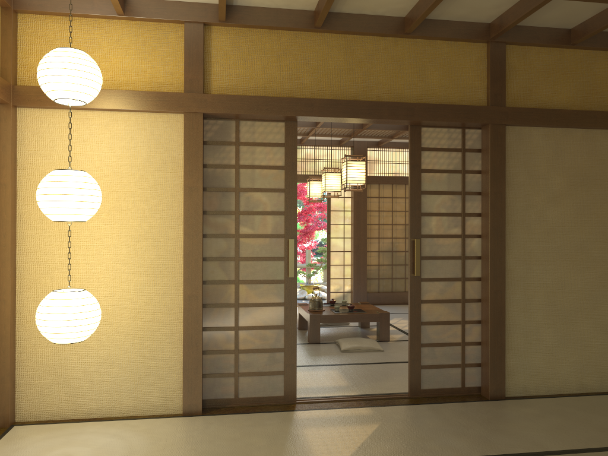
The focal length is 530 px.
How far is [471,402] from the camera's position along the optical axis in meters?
4.15

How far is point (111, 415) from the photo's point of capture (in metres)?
3.83

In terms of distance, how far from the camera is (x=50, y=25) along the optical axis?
12.4 feet

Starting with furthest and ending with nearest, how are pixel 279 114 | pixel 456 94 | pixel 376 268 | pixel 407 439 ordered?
pixel 376 268 > pixel 456 94 > pixel 279 114 > pixel 407 439

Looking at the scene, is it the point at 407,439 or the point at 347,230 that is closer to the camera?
the point at 407,439

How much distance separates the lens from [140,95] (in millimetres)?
3809

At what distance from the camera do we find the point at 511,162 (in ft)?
14.3

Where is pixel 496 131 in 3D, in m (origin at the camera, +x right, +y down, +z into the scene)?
(1.56, -0.78, 4.27)

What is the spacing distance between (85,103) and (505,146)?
3160 mm

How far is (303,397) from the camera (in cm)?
426

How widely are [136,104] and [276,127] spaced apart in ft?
3.50

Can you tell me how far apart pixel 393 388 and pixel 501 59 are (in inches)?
113

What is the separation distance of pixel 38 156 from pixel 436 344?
11.1 feet

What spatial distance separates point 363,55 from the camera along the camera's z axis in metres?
4.15

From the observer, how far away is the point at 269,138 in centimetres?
416

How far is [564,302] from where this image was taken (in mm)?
4415

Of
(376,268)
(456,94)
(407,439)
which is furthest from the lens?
(376,268)

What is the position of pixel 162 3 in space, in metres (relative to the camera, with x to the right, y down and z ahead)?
(-1.03, -1.63, 3.84)

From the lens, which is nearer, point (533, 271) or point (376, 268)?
point (533, 271)

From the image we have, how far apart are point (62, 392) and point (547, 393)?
150 inches

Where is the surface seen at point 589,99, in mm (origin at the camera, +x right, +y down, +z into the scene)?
(2424, -1090, 4464)

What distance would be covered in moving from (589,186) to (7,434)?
480 cm

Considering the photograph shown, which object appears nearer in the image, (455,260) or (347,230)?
(455,260)
